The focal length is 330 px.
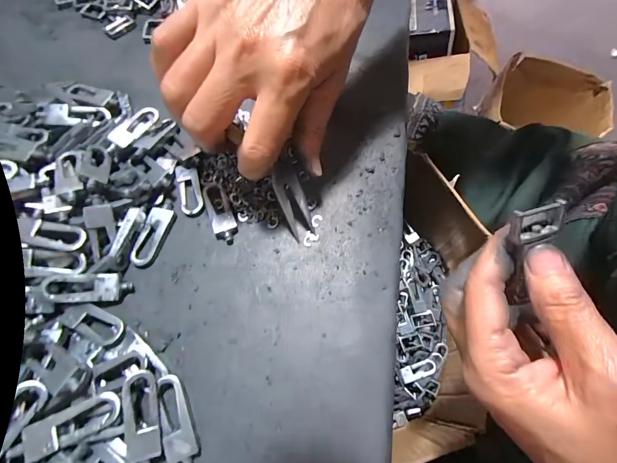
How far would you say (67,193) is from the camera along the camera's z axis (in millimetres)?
189

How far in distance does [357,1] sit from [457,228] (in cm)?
25.0

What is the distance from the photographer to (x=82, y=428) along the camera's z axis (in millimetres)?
154

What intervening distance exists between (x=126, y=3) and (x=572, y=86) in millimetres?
1183

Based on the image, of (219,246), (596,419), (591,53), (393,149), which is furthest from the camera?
(591,53)

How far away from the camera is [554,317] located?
138 millimetres

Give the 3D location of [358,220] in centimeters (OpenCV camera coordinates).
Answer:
(3.2, -0.7, 21.2)

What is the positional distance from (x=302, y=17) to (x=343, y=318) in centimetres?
15.3

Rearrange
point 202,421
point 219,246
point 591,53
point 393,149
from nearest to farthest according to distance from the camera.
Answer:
point 202,421
point 219,246
point 393,149
point 591,53

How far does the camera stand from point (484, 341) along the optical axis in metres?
0.15

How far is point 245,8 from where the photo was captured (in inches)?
6.03

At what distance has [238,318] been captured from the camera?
187 millimetres

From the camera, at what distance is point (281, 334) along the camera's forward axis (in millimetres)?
184

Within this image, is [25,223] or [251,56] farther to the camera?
[25,223]

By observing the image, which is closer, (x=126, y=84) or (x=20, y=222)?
(x=20, y=222)

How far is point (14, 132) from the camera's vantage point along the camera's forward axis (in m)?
0.22

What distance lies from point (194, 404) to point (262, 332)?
48 mm

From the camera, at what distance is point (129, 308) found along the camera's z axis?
0.19m

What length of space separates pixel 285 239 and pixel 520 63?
3.576ft

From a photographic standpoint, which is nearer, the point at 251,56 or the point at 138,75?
the point at 251,56

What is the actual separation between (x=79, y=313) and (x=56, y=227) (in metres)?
0.05

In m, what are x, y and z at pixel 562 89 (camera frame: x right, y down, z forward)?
(0.758, -0.425, 0.980)

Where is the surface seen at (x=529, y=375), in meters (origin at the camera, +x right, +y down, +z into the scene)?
(0.093, 0.061, 0.139)
